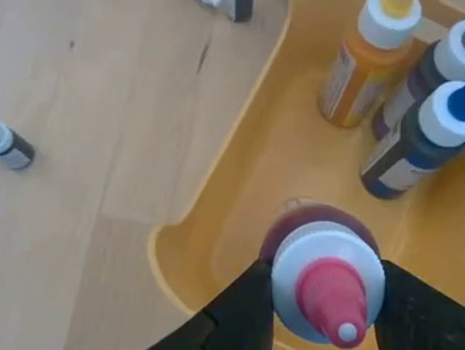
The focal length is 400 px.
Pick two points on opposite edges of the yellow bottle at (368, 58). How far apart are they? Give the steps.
Physical size: about 3.4 cm
Edges: (342, 45), (395, 73)
Size in the image = sqrt((395 - 342)^2 + (73 - 45)^2) = 60 px
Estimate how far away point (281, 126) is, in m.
0.27
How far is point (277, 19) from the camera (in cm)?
29.8
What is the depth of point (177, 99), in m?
0.27
